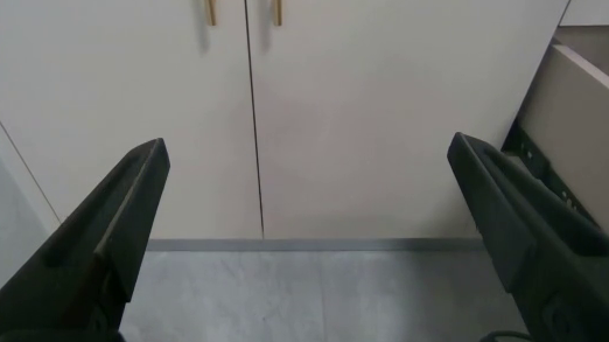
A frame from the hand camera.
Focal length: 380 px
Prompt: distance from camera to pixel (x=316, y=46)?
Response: approx. 48.0 centimetres

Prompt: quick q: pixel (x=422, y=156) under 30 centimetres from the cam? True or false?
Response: false

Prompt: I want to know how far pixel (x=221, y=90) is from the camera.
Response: approx. 50.9 centimetres

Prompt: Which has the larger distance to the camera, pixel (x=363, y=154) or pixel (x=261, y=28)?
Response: pixel (x=363, y=154)

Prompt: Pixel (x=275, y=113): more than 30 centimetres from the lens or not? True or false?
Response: true

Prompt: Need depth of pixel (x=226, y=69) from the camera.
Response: approx. 48.9 centimetres

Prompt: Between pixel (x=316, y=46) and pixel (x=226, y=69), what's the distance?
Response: approx. 12.0 centimetres

